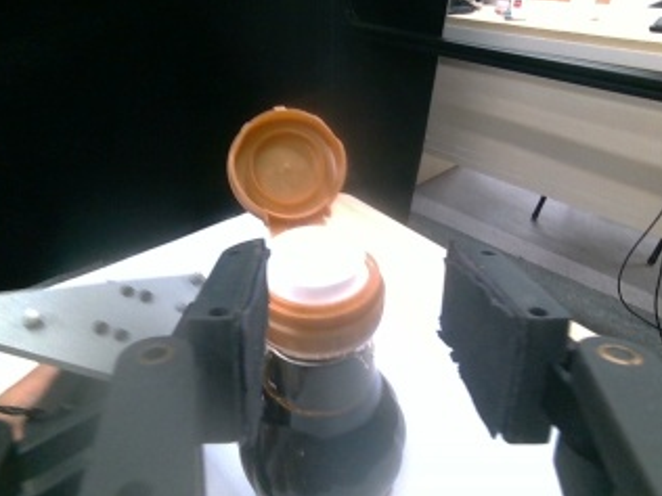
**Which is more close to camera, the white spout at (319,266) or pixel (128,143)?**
The white spout at (319,266).

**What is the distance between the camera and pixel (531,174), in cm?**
Around 148.5 centimeters.

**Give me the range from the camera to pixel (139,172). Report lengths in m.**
Around 1.011 meters.

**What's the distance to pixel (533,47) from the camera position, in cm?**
Around 124.2 centimeters.

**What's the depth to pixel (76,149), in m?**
Around 0.910 meters.

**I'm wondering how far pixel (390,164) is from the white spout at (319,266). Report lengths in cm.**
Around 147.1 centimeters.

